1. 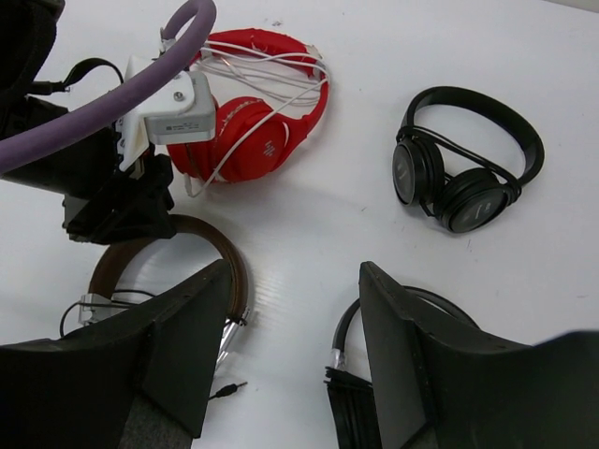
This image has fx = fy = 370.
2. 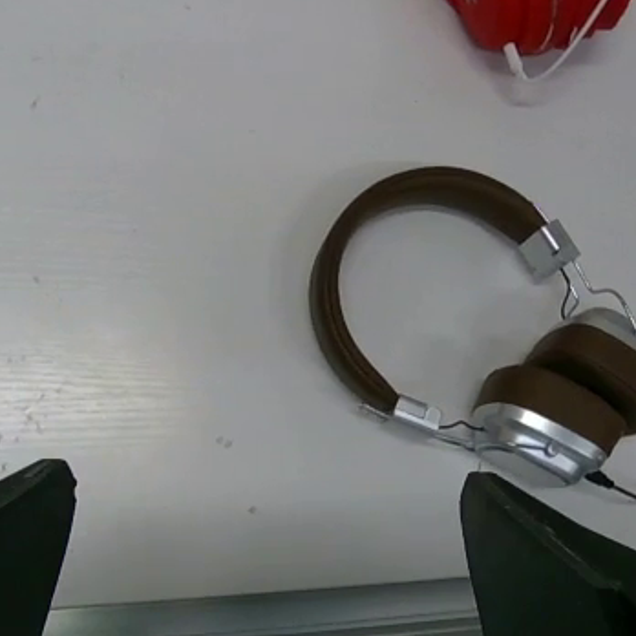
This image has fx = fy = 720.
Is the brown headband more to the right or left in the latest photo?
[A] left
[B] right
B

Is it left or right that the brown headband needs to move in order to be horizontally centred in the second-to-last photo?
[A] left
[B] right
B

